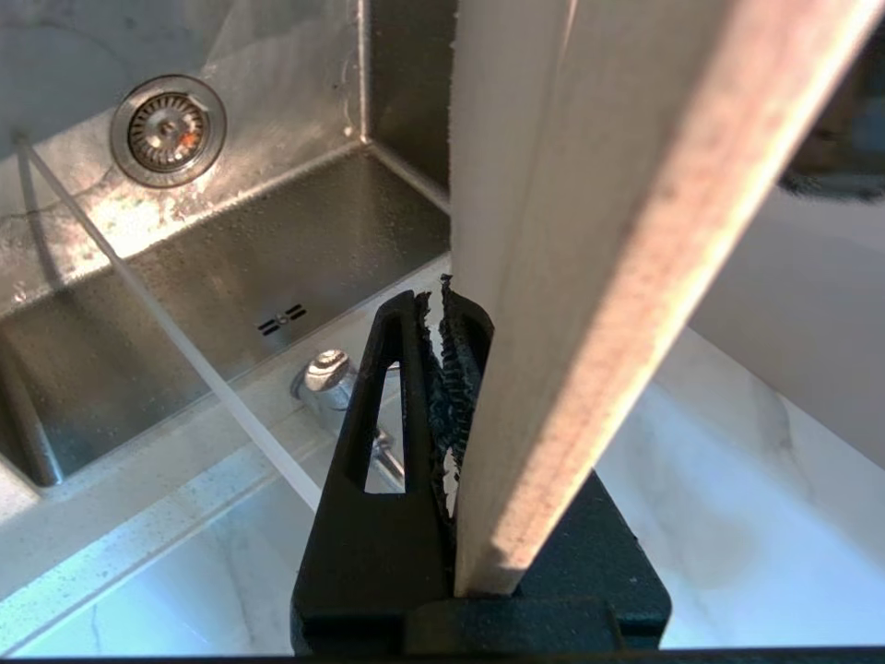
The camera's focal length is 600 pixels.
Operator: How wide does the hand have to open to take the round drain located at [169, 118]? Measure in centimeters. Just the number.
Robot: 11.3
